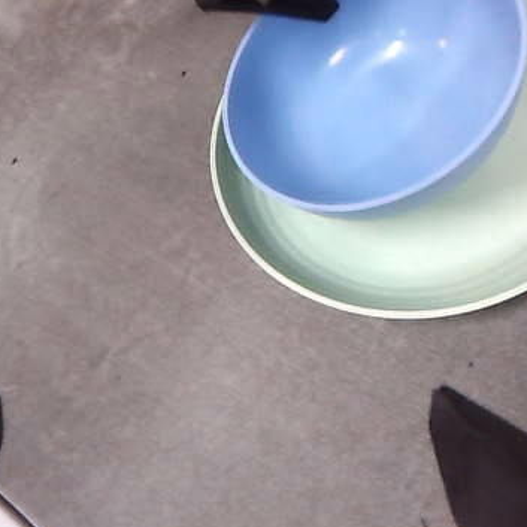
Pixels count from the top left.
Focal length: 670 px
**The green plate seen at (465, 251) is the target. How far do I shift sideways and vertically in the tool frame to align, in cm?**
right 11.7 cm, down 4.4 cm

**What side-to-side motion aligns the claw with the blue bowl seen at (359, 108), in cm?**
right 7.4 cm

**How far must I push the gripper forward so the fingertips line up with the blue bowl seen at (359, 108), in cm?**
25.0 cm

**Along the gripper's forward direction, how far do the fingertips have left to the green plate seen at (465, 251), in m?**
0.192 m

